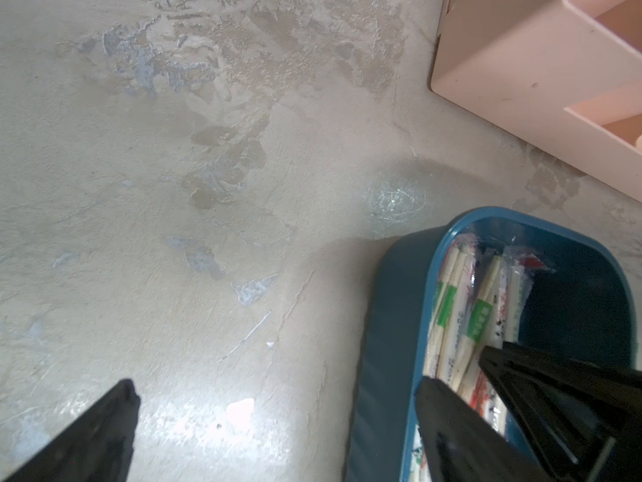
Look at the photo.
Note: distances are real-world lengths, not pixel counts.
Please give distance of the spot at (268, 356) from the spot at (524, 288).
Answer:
Approx. 200 mm
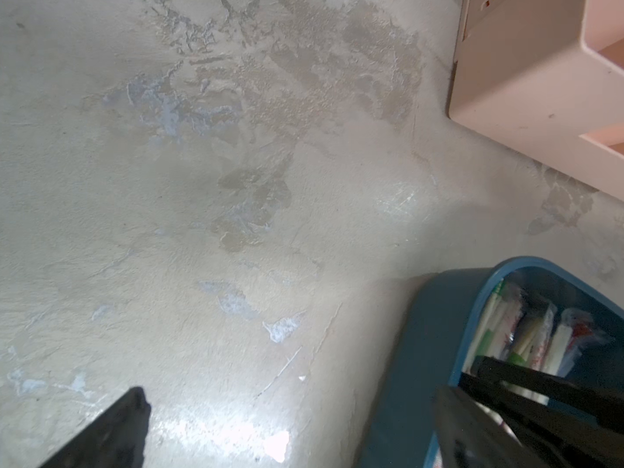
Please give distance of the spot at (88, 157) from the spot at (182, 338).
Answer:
Approx. 113 mm
